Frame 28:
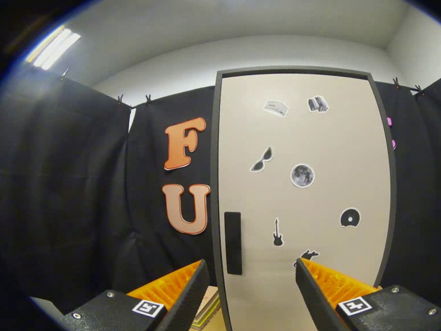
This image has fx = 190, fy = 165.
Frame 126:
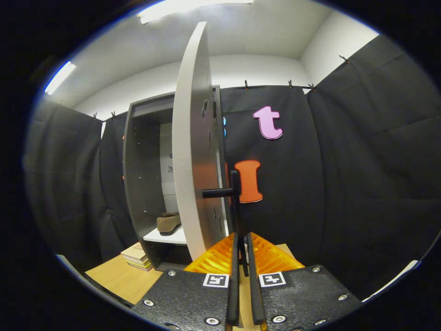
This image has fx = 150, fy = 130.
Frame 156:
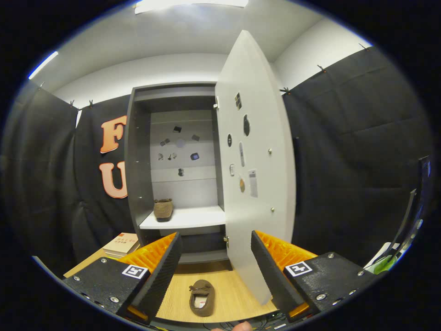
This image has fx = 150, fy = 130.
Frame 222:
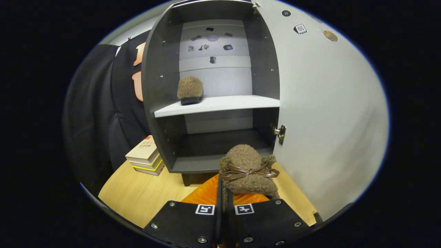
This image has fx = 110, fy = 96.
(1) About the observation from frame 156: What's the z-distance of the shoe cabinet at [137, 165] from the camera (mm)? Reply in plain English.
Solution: 544 mm, roughly.
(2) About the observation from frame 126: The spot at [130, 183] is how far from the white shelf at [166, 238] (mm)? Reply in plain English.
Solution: It comes to 273 mm.
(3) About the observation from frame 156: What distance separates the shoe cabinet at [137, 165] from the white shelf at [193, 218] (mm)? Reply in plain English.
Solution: Roughly 333 mm.
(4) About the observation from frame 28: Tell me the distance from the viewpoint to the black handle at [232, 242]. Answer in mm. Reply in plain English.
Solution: 321 mm or so.
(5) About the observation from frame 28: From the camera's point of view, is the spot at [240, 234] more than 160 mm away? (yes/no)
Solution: Yes
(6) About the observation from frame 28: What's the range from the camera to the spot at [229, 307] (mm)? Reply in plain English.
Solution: Roughly 309 mm from the viewpoint.
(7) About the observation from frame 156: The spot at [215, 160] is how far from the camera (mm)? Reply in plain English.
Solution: It's 790 mm away.
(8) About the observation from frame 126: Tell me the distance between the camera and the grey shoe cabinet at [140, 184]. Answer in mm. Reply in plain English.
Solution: Around 566 mm.
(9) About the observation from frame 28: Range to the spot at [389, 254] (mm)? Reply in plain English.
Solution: Around 514 mm.
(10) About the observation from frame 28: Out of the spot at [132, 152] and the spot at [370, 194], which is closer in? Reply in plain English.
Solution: The spot at [370, 194] is closer.
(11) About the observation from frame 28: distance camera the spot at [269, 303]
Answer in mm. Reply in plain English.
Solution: Close to 285 mm.
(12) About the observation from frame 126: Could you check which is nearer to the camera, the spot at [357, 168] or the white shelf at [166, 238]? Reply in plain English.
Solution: The white shelf at [166, 238] is closest.
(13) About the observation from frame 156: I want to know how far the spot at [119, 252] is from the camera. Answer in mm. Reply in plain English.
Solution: Approximately 464 mm.
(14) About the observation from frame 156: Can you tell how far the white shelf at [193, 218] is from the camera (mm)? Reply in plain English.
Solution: Around 559 mm.
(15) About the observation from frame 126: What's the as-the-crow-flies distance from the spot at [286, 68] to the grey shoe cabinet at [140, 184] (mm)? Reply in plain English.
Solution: Close to 1803 mm.
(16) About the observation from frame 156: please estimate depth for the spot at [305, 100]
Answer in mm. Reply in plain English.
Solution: It's roughly 953 mm from the lens.
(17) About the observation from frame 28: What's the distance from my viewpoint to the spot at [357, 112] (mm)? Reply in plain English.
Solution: Approximately 292 mm.
